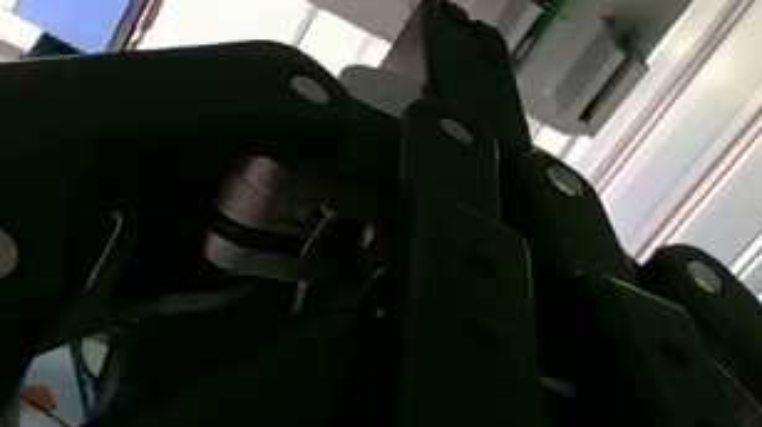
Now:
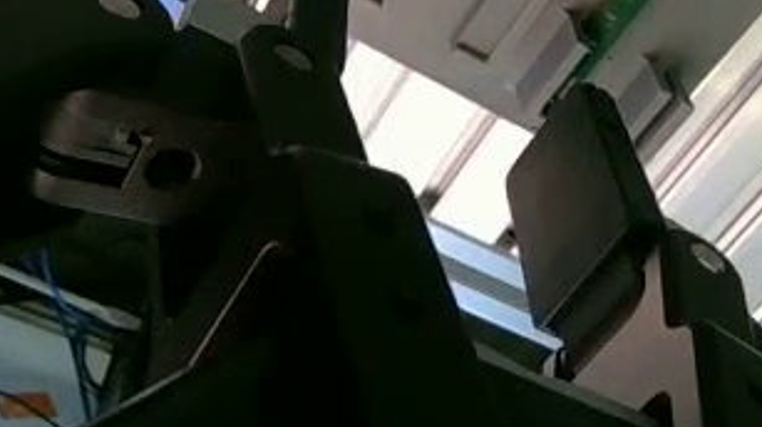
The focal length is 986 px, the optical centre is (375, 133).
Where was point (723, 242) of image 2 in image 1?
[682, 207]
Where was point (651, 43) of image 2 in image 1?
[608, 6]
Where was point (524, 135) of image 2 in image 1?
hidden
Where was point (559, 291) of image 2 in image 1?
moved
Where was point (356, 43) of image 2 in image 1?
[318, 10]
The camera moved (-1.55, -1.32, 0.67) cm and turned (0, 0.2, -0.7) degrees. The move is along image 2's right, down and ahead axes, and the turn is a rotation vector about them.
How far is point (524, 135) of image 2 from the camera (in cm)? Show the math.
Same point in image 1: hidden, so can't triangulate
Estimated depth ≈ 38.6 cm
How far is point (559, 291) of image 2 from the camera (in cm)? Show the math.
Same point in image 1: it moved, so can't triangulate
Estimated depth ≈ 13.6 cm
